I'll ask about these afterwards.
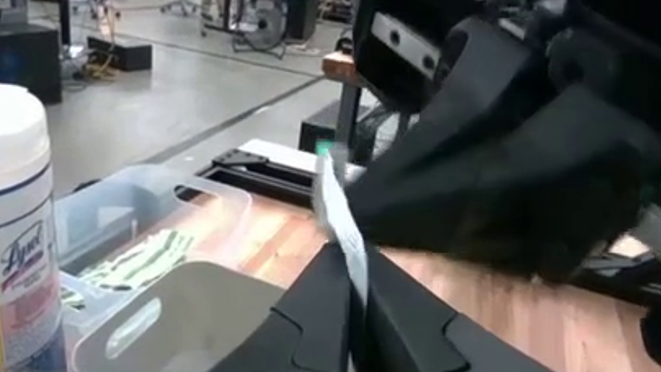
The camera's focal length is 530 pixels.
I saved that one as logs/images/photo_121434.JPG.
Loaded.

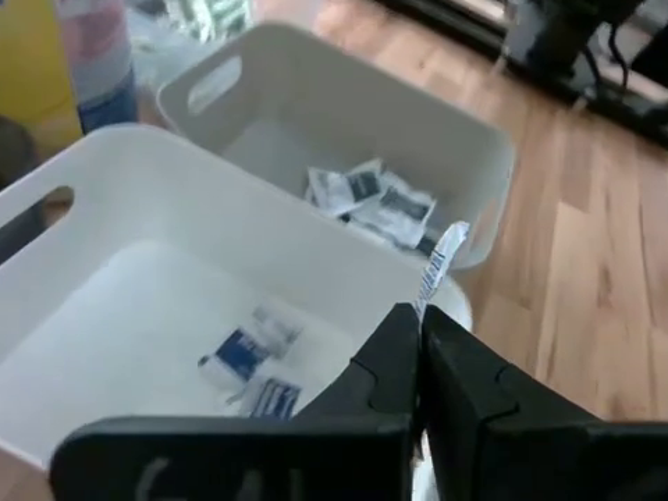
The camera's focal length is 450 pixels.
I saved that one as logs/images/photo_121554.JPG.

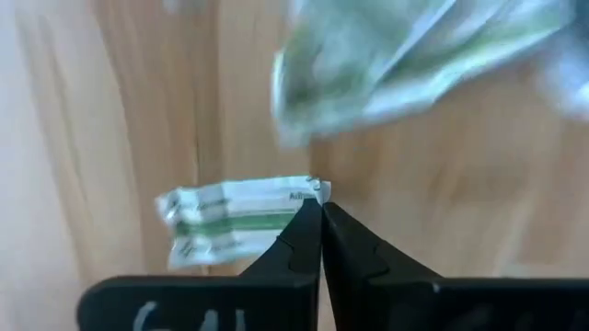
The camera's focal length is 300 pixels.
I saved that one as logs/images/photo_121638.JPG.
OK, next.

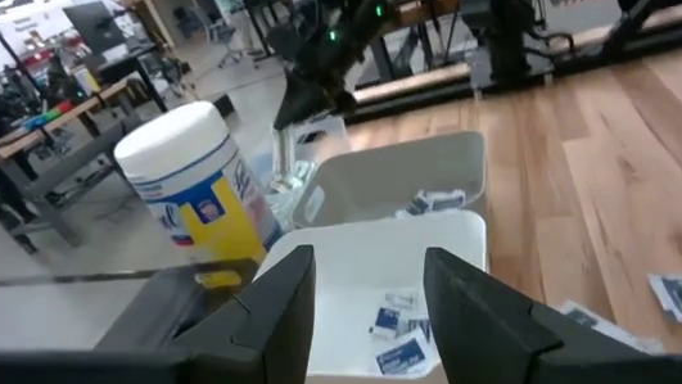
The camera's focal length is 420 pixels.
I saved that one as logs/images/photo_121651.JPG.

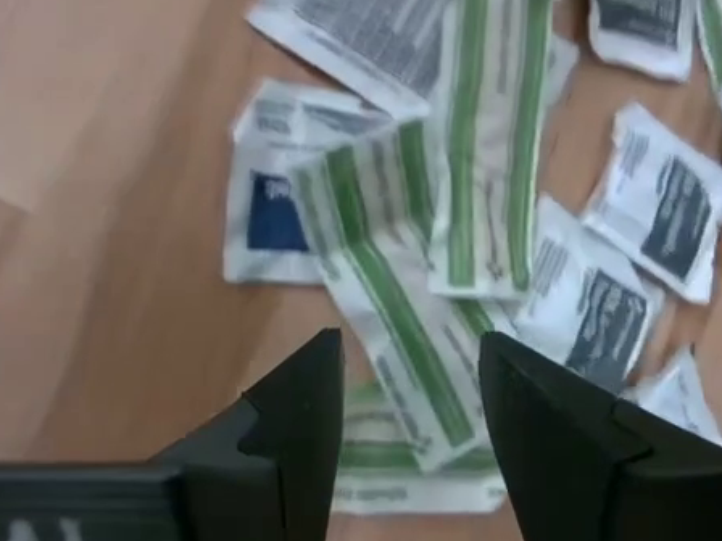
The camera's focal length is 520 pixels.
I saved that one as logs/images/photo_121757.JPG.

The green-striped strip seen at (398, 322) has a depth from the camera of 13.0 cm.
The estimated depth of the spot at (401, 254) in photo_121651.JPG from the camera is 37.4 cm.
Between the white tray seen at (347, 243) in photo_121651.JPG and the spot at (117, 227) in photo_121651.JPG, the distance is 321.1 cm.
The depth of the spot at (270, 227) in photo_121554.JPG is 23.4 cm.
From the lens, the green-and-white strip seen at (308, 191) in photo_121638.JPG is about 11.0 cm away.
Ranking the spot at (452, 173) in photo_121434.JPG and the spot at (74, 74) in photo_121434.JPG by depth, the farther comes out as the spot at (74, 74) in photo_121434.JPG.
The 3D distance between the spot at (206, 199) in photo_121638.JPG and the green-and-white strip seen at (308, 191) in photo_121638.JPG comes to 3.9 cm.
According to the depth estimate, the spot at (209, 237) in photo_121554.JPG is 25.8 cm from the camera.
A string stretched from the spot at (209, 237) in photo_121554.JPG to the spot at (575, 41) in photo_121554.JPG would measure 47.6 cm.
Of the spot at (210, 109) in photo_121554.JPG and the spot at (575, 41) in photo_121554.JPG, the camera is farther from the spot at (575, 41) in photo_121554.JPG.
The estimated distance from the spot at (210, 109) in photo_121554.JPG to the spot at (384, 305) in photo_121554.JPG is 16.8 cm.
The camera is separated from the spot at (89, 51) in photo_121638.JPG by 10.0 cm.
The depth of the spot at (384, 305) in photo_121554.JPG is 23.7 cm.
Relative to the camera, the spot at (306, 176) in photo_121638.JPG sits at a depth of 11.0 cm.
